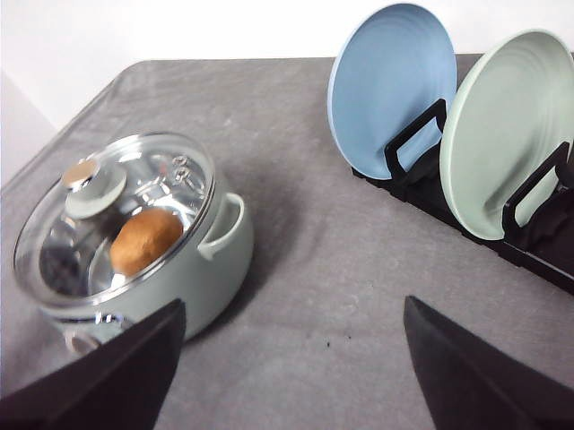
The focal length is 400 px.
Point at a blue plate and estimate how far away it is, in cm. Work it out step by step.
Position in the image: (395, 64)
Edge pixels: (338, 145), (439, 22)
Size in the image = sqrt((439 - 338)**2 + (145 - 22)**2) = 159 px
True size ~ 19.4 cm
Distance from the camera = focal length * true size / size in the image = 400 * 19.4 / 159 = 48.8 cm
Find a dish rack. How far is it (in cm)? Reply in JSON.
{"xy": [539, 246], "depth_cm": 41.9}
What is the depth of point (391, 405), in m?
0.373
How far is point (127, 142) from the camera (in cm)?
51.0
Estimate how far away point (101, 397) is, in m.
0.079
